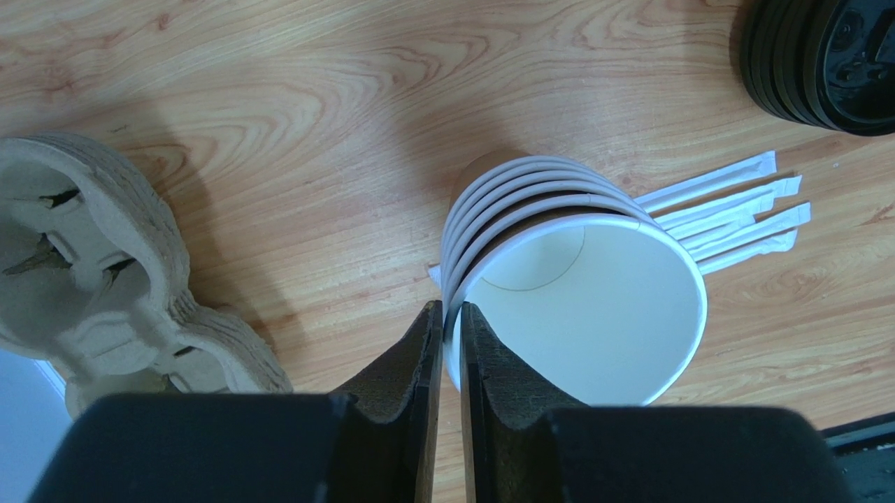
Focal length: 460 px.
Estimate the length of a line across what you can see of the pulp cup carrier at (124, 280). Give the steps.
Actual size ≈ 10.0 cm
Edges: (21, 355), (182, 239)
Apparent size = sqrt((182 - 21)^2 + (355 - 239)^2) = 198 px
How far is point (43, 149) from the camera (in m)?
0.198
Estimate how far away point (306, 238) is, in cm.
29.5
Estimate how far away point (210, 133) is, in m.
0.265
